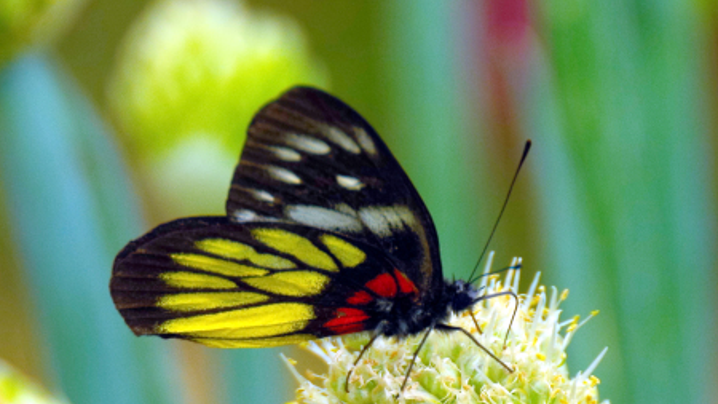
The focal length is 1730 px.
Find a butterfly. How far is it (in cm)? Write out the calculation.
Location: (297, 243)
Opposite edges: (109, 285), (506, 200)
Size in the image = √((506 − 109)² + (285 − 200)²) = 406 px
Actual size ≈ 5.0 cm
Distance from the camera = focal length × actual size / size in the image = 1730 × 5.0 / 406 = 21.3 cm
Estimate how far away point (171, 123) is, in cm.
30.9
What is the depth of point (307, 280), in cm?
21.3
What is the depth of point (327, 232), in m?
0.209
